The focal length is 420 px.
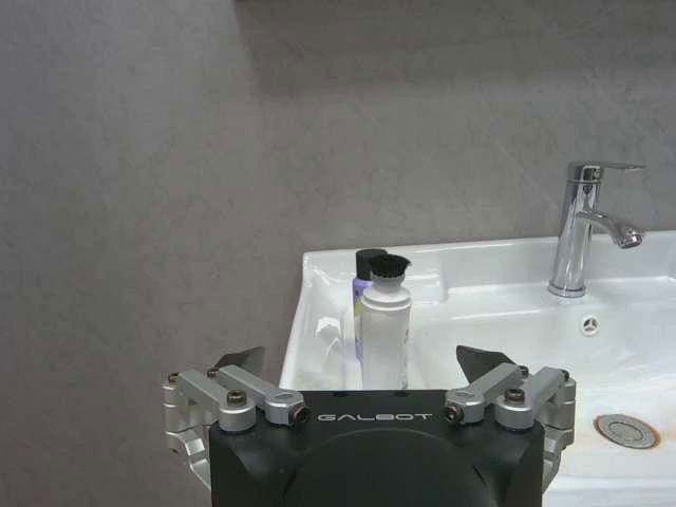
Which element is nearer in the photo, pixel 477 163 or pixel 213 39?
pixel 213 39

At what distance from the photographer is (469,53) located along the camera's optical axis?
594mm

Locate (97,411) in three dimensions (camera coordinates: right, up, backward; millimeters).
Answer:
(-441, -276, -747)

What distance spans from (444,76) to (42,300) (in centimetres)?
73.6

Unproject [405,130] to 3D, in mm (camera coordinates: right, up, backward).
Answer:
(98, 194, -621)

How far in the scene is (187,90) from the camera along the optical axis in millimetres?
600

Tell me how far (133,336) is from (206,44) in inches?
19.03

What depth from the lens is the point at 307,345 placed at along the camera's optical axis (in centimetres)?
45.3

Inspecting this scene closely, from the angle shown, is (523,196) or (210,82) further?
(523,196)

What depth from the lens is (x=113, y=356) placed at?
2.354 feet

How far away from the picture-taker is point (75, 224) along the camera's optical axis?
25.65 inches

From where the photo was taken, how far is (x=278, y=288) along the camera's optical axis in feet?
2.26

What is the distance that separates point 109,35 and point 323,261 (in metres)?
0.44

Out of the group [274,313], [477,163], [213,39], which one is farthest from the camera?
[274,313]

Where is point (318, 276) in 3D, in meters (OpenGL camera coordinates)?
(-0.032, -0.025, -0.626)

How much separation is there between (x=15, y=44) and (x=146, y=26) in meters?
0.19

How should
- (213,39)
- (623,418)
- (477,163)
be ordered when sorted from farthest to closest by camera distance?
(477,163)
(213,39)
(623,418)

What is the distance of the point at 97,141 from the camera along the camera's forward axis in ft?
2.02

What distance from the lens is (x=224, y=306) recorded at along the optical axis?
696 mm

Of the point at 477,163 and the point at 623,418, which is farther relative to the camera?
the point at 477,163

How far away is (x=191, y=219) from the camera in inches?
25.72

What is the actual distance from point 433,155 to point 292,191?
8.82 inches

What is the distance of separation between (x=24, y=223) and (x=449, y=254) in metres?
0.67
